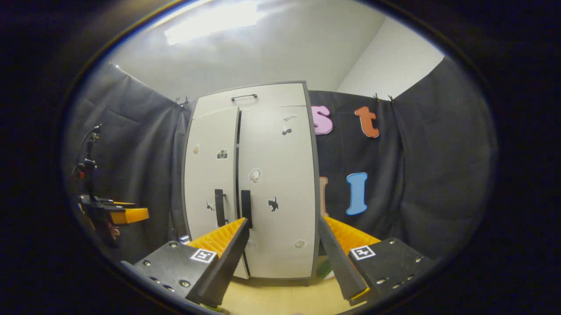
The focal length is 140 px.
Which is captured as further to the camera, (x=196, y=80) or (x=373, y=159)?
(x=196, y=80)

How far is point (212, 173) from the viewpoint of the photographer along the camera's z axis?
450 millimetres

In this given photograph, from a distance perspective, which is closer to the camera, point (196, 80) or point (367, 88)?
point (367, 88)

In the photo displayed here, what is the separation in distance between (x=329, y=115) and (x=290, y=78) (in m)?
1.695

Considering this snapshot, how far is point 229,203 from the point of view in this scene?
41.9cm

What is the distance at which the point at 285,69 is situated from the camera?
1.798 metres

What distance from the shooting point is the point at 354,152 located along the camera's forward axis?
86.3 centimetres

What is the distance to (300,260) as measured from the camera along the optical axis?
1.280ft

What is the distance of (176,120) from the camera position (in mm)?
745

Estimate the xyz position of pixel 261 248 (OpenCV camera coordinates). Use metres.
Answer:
(-0.071, 0.357, 0.408)

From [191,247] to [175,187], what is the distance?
2.738 ft

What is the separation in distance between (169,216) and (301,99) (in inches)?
40.99

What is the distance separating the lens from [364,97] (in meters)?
0.938

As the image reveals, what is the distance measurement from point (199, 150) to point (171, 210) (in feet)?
1.861

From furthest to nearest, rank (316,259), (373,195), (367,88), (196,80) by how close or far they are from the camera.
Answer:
(196,80)
(367,88)
(373,195)
(316,259)

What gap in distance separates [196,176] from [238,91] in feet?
1.520

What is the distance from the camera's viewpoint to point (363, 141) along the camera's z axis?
86.9 centimetres

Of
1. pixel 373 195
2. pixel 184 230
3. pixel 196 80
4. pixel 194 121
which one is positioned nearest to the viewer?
pixel 194 121

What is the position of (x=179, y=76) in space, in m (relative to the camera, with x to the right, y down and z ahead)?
(-1.723, -1.619, 1.456)

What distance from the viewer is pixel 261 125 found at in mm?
498

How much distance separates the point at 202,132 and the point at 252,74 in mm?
2024

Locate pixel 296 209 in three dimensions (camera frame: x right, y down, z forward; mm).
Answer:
(51, 182, 432)

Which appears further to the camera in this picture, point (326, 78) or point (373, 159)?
point (326, 78)
